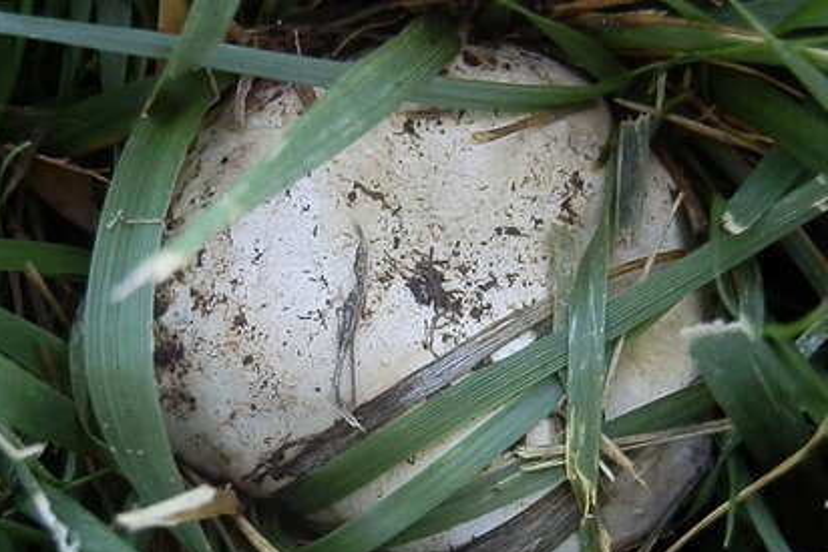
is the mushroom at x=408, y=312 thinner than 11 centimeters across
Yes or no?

Yes

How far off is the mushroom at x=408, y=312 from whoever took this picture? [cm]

The mushroom at x=408, y=312 sits about 26.6 centimeters away.

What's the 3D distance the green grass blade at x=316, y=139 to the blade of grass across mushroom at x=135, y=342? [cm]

About 3.6 centimeters, straight-line.

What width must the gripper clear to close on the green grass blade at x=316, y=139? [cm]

I'd put it at 0.6 centimeters.

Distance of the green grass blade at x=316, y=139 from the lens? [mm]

Estimated at 250 millimeters.

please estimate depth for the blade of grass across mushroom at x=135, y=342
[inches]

Roughly 10.1 inches.

